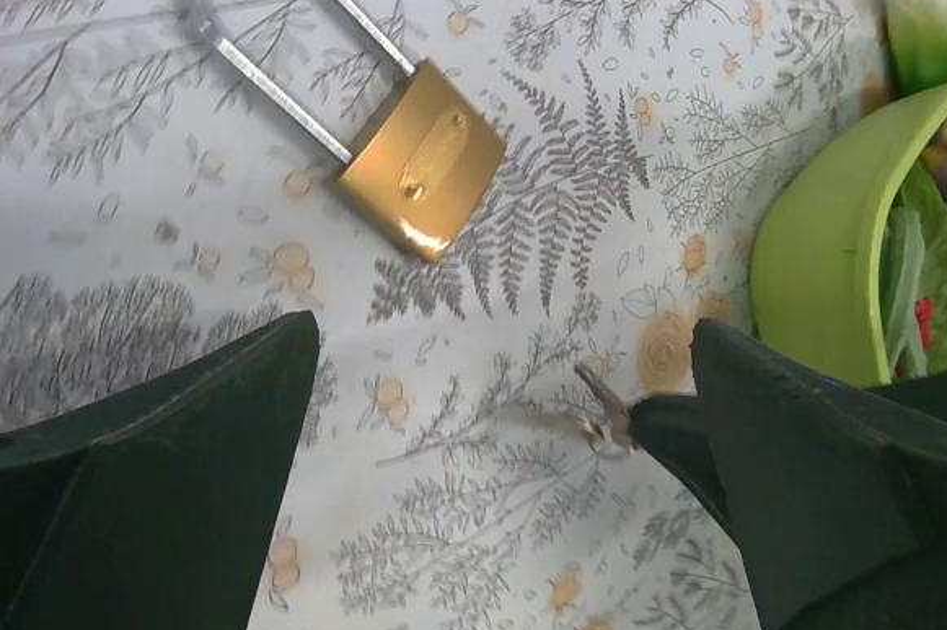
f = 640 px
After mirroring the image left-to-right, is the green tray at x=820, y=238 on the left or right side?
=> Left.
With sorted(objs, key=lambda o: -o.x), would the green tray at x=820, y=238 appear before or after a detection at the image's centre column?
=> Before.
